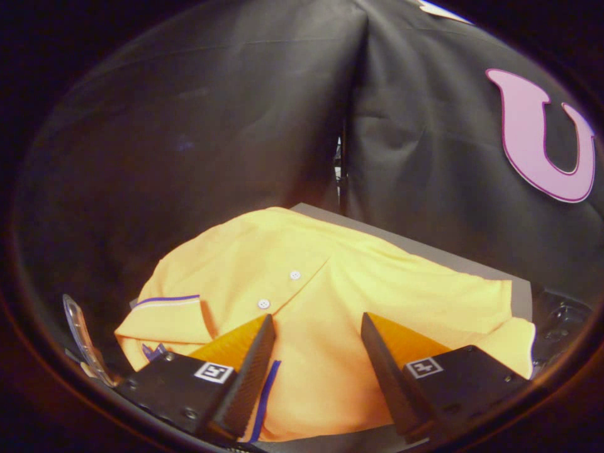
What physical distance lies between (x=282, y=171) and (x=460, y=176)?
331 millimetres

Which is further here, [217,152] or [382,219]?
[382,219]

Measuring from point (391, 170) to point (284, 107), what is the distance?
0.265 m

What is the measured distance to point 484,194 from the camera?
275 mm

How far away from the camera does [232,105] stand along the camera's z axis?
0.215m

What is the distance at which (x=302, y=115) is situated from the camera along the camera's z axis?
0.869 ft

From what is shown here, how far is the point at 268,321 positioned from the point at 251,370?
0.173 feet

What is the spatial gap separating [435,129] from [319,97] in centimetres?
21.3

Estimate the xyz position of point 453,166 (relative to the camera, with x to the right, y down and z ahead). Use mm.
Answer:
(281, -135, 295)

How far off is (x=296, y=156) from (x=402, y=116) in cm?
22.0

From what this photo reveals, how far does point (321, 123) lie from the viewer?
298 millimetres

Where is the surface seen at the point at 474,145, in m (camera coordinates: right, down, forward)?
(0.297, -0.171, 0.240)

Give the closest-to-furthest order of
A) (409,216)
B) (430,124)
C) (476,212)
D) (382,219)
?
(430,124) → (476,212) → (409,216) → (382,219)

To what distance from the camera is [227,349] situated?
89 millimetres

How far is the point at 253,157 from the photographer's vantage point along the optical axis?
274 mm

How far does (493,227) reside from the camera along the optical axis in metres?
0.292

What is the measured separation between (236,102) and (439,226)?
475 mm

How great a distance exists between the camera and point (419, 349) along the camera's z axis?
0.076m

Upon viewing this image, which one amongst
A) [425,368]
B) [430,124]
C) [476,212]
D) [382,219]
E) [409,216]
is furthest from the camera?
[382,219]

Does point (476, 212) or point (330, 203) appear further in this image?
point (330, 203)

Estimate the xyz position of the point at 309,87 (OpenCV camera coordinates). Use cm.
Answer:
(0.5, -23.5, 23.7)

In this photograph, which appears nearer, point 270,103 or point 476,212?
point 270,103

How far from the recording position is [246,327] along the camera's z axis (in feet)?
0.386
